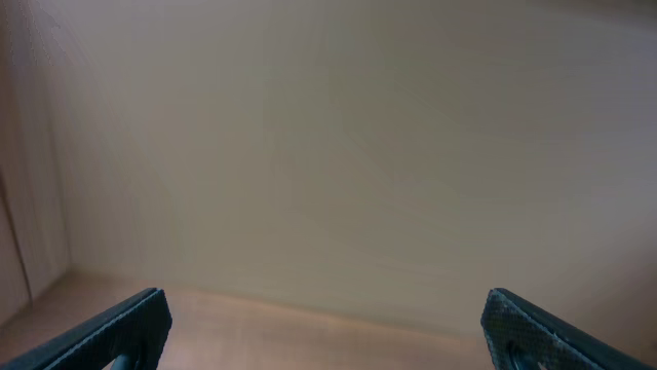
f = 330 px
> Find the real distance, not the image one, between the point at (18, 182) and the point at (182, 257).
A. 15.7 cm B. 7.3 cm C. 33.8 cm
C.
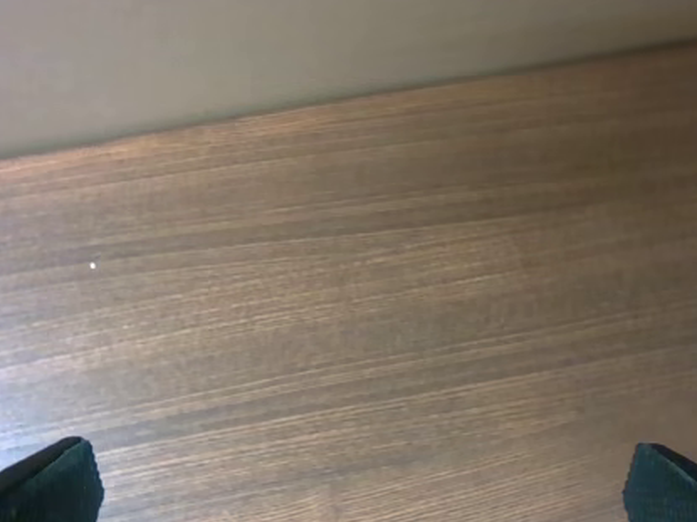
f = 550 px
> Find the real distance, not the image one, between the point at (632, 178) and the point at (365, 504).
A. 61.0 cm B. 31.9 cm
B.
